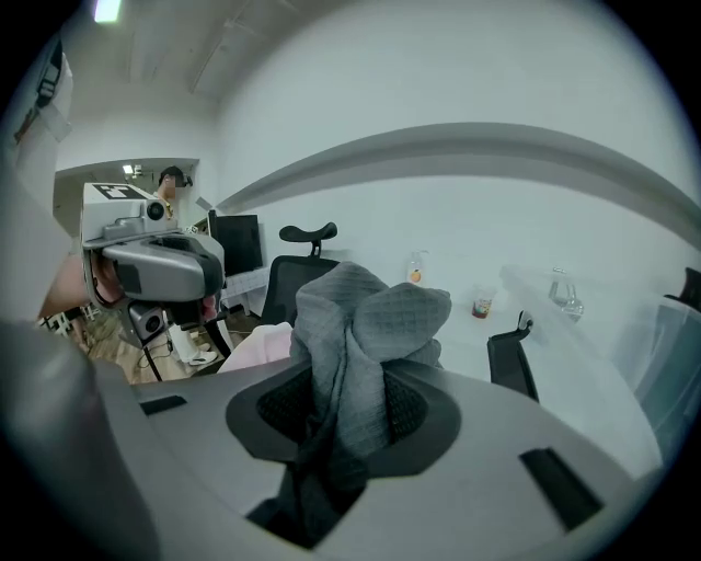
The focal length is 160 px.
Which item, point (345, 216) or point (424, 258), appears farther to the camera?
point (345, 216)

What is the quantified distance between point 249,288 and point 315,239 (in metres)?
0.90

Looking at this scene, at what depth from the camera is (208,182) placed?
150.3 centimetres

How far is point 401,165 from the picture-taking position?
0.68 meters

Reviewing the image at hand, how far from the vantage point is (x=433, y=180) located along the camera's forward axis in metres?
0.62

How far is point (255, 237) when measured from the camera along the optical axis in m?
1.32

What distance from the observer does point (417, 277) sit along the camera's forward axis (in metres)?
0.70

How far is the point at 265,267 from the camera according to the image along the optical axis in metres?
1.46

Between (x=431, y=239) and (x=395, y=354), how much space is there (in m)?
0.74

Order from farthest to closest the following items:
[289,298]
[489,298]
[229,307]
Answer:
[229,307], [289,298], [489,298]

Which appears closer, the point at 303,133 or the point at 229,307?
the point at 303,133

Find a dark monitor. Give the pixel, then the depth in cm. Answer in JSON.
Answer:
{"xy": [239, 243], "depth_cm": 121.5}

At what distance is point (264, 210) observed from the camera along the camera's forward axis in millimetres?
1333

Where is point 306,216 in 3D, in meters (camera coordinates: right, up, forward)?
(-0.290, 0.406, 1.077)

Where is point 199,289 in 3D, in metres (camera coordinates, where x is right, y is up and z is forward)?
(-0.082, -0.008, 0.073)

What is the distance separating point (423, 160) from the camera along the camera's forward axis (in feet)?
2.03

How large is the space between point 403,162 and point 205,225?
119.60 inches

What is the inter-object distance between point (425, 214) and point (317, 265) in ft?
1.92
